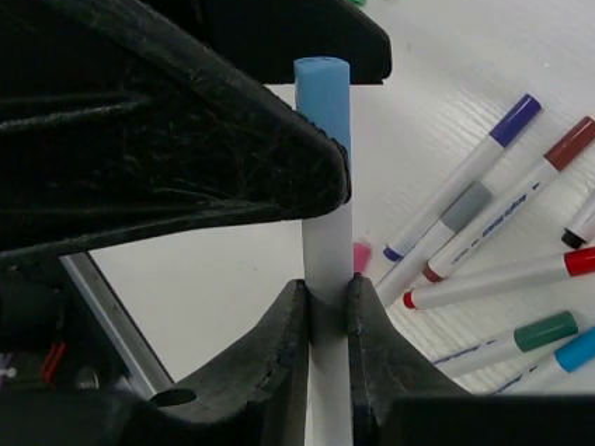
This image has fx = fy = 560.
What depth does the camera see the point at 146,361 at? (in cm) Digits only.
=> 44.4
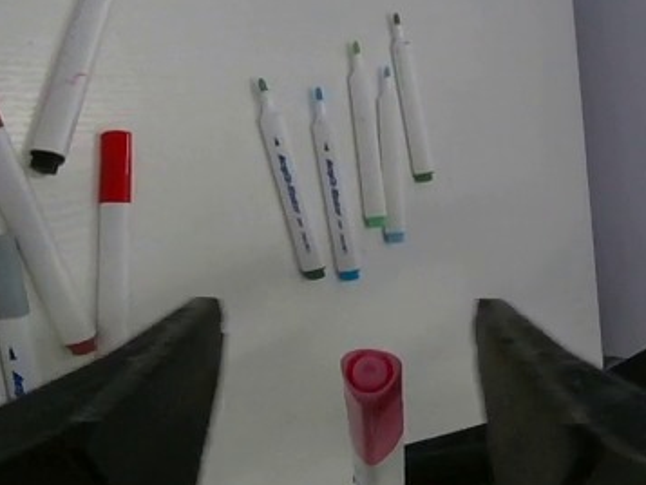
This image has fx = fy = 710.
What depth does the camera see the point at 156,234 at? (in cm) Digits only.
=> 31.8
